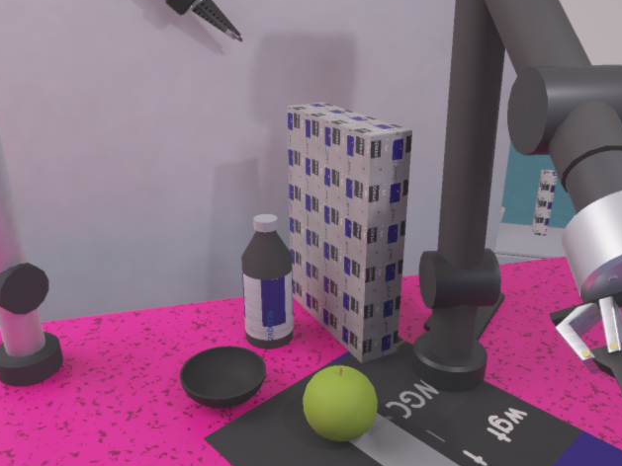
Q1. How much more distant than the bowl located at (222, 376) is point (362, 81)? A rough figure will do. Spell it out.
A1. Thirty-five centimetres.

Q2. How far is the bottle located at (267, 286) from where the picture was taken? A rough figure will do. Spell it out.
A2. Seventy-two centimetres.

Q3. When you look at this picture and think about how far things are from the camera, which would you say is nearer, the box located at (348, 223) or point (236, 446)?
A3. Point (236, 446).

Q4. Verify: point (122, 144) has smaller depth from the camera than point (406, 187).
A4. No.

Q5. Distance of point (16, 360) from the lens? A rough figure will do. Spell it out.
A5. Sixty-seven centimetres.

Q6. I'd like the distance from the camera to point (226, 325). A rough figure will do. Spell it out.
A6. Eighty-one centimetres.

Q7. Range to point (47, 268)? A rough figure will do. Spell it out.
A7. One hundred three centimetres.

